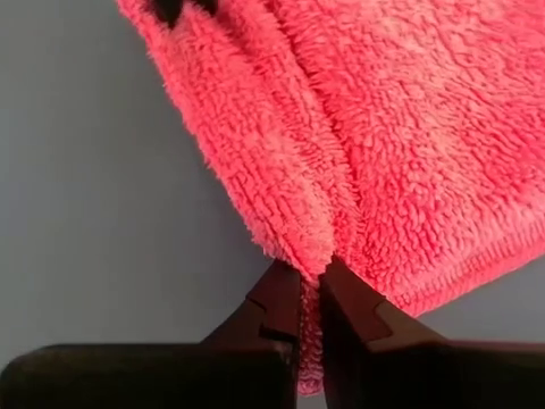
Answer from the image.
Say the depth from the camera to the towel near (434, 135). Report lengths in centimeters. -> The depth of the towel near (434, 135) is 11.9 centimeters.
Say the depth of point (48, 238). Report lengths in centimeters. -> The depth of point (48, 238) is 12.0 centimeters.
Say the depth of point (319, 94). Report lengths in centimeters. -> The depth of point (319, 94) is 12.0 centimeters.
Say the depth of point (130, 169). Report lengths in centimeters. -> The depth of point (130, 169) is 12.1 centimeters.
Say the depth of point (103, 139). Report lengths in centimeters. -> The depth of point (103, 139) is 12.2 centimeters.
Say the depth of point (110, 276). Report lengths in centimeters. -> The depth of point (110, 276) is 11.8 centimeters.
